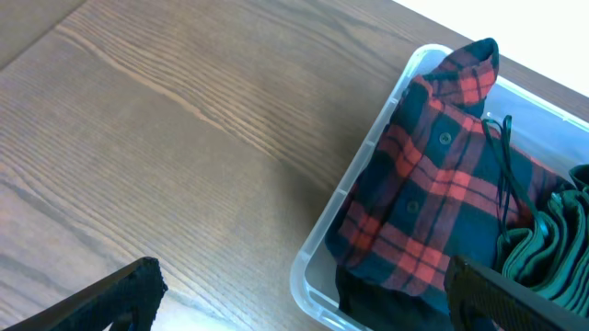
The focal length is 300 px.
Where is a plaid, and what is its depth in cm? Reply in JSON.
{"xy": [420, 214], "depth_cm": 24.7}
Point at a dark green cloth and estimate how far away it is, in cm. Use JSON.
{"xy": [543, 261], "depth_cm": 23.4}
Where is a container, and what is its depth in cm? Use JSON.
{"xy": [548, 132], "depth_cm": 29.5}
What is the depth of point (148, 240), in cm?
33.3
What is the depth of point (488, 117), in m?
0.314
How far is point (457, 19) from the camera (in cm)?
47.1
